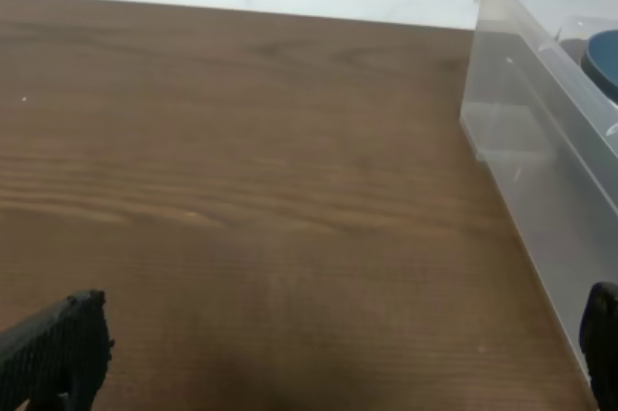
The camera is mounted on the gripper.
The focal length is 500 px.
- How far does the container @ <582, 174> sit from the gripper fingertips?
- 20.4 cm
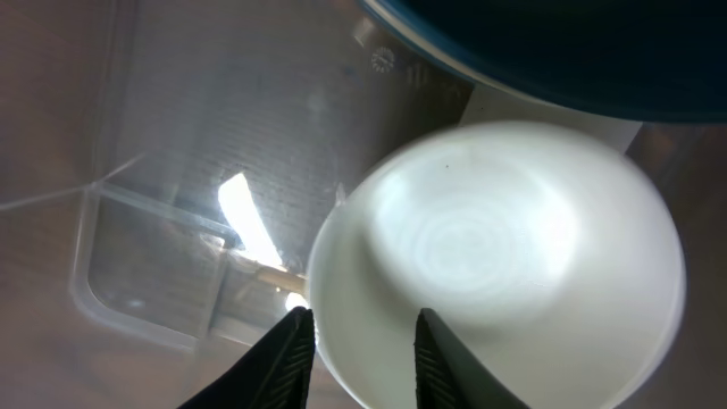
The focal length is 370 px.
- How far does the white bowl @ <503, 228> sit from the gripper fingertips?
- 8.3 cm
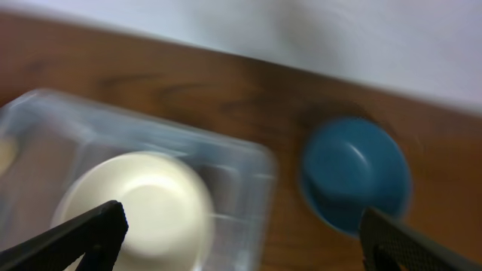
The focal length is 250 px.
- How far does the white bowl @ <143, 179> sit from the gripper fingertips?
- 26.8 cm
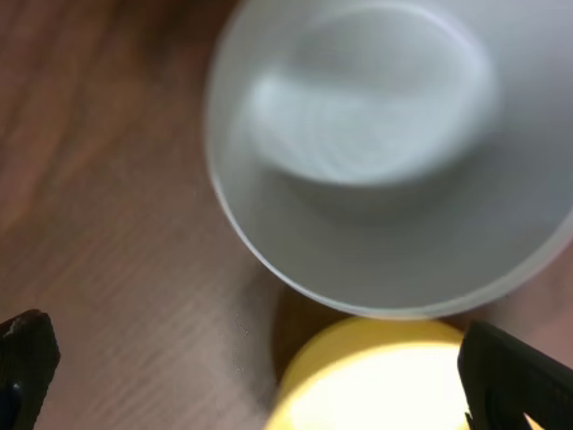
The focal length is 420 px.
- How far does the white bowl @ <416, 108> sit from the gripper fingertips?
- 11.8 cm
